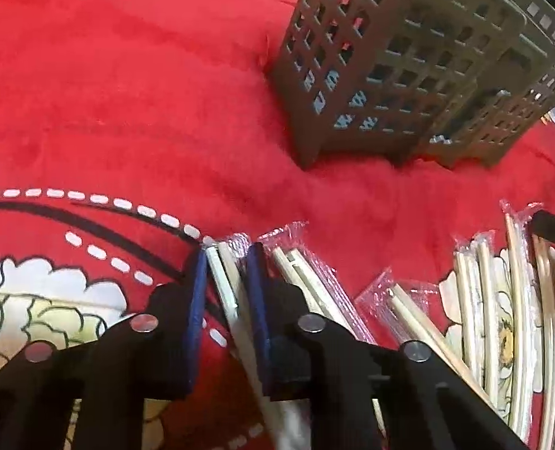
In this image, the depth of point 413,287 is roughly 146 mm.
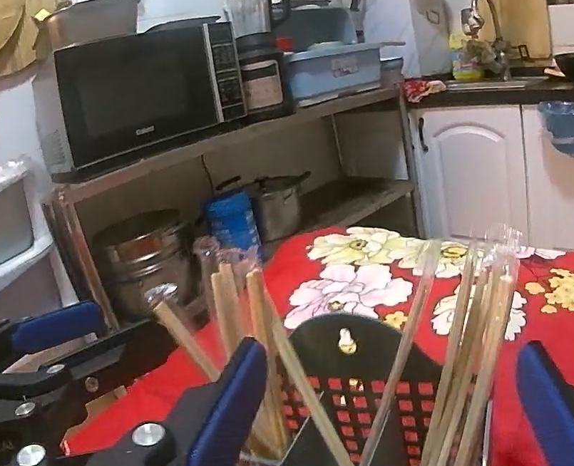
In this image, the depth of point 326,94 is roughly 1334 mm.
